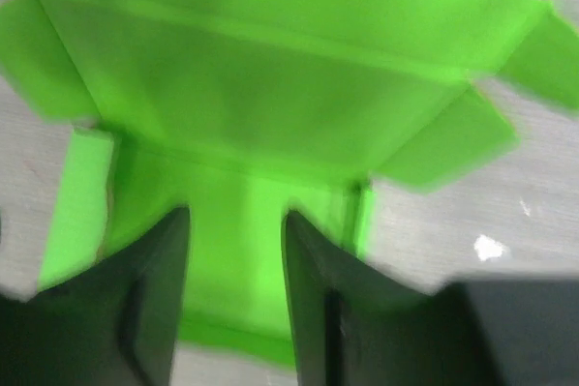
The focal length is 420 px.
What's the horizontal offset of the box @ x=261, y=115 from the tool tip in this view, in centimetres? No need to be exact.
Right: 1 centimetre.

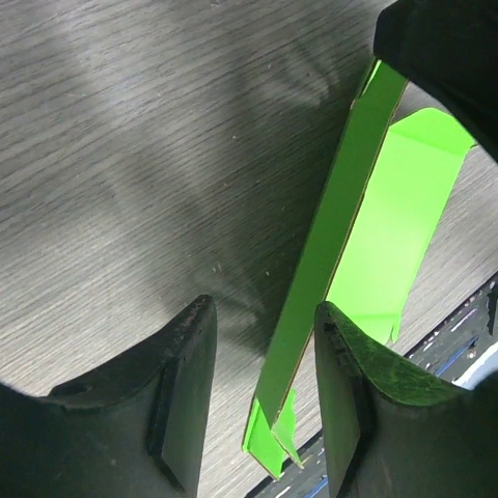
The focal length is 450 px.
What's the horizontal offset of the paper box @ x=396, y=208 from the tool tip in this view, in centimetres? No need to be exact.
Right: 8 centimetres.

